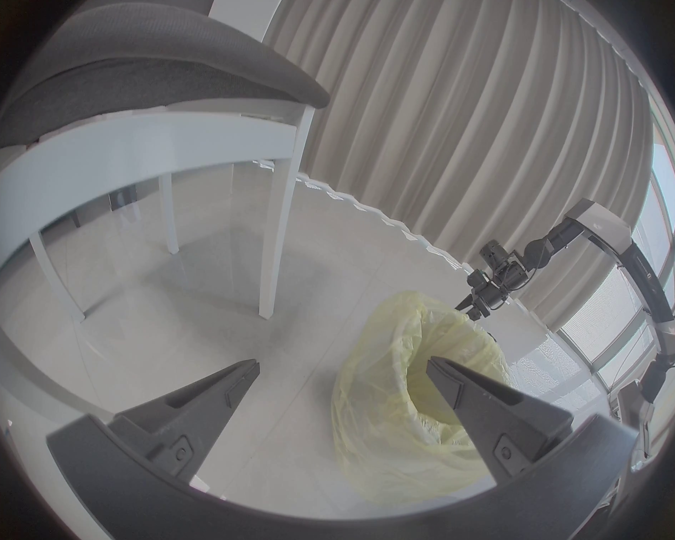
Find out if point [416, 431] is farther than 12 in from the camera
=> no
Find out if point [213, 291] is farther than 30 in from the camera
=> no
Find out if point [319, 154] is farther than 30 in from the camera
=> yes
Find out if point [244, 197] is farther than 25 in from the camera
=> yes
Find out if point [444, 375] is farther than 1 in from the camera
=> yes
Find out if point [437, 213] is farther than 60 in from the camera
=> no
